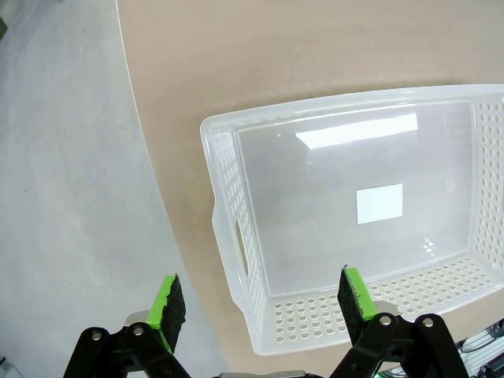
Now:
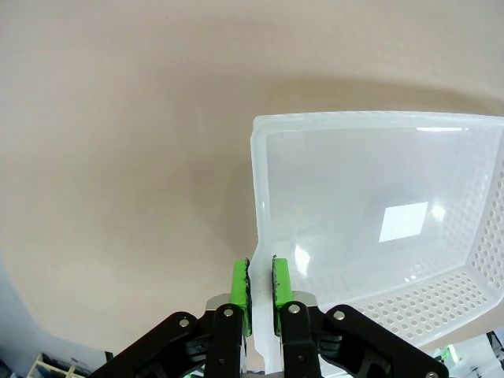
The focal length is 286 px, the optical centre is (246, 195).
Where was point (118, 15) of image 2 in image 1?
[409, 25]
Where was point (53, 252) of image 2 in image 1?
[361, 242]
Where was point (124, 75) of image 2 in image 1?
[423, 70]
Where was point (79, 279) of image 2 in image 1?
[380, 265]
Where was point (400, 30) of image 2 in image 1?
out of view
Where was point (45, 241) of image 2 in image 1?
[354, 232]
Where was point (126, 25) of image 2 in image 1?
[416, 34]
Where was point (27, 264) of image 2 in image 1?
[315, 273]
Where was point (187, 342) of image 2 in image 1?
on the gripper
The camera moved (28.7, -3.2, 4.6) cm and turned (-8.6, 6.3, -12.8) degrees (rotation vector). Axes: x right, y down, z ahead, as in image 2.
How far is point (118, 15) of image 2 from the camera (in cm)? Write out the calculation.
Match in image 1: (409, 25)
Lens distortion: too large to triangulate
Depth ≈ 17.6 cm
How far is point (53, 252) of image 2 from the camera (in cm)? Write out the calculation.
Match in image 1: (361, 242)
Lens distortion: too large to triangulate
Depth ≈ 25.4 cm
